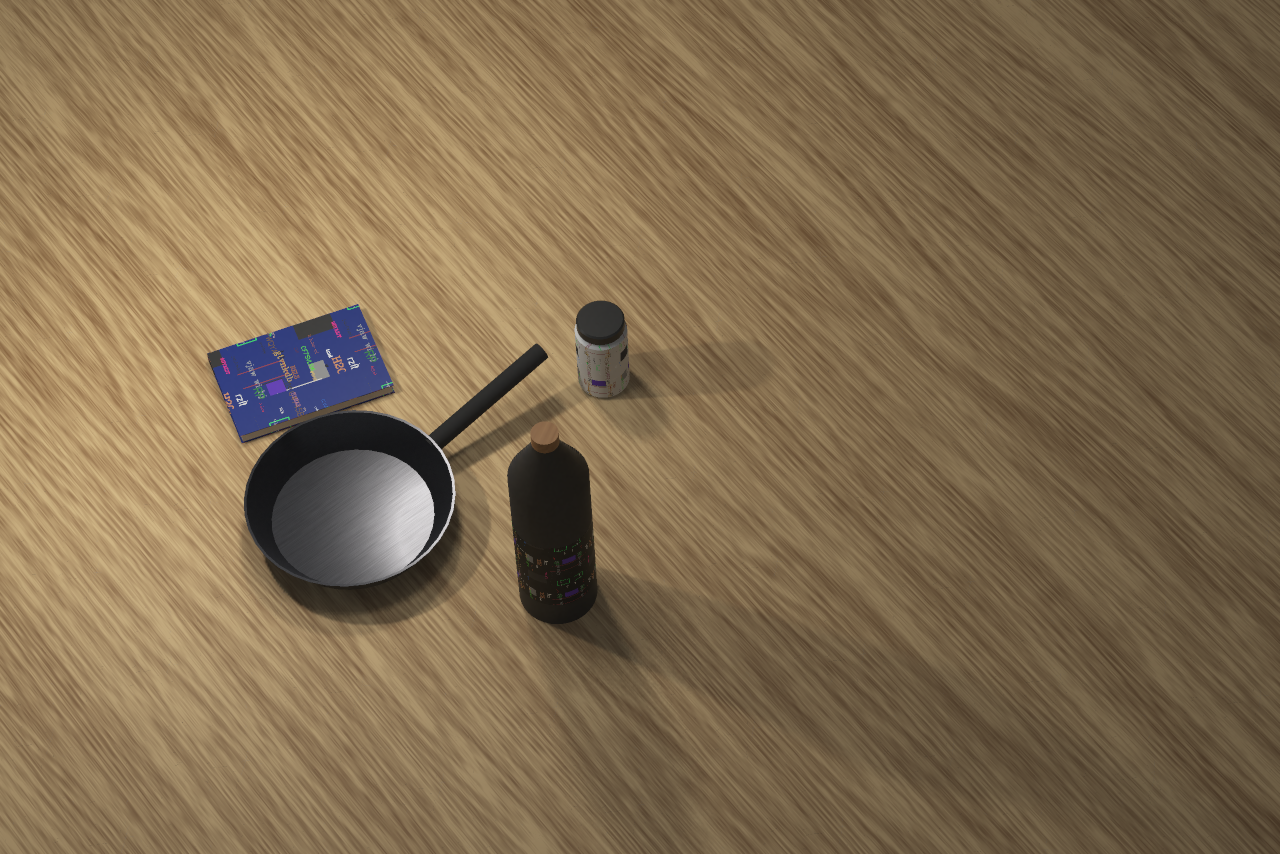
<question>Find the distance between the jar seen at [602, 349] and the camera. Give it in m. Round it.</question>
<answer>4.0 meters</answer>
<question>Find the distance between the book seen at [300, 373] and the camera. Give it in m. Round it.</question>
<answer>4.1 meters</answer>
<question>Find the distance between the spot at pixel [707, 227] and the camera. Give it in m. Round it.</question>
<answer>4.3 meters</answer>
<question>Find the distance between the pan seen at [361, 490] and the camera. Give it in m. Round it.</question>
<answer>4.0 meters</answer>
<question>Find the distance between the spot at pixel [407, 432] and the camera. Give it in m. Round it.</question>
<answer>4.1 meters</answer>
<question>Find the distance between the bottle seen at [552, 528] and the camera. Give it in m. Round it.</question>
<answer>3.8 meters</answer>
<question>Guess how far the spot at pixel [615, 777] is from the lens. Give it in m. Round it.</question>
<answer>3.8 meters</answer>
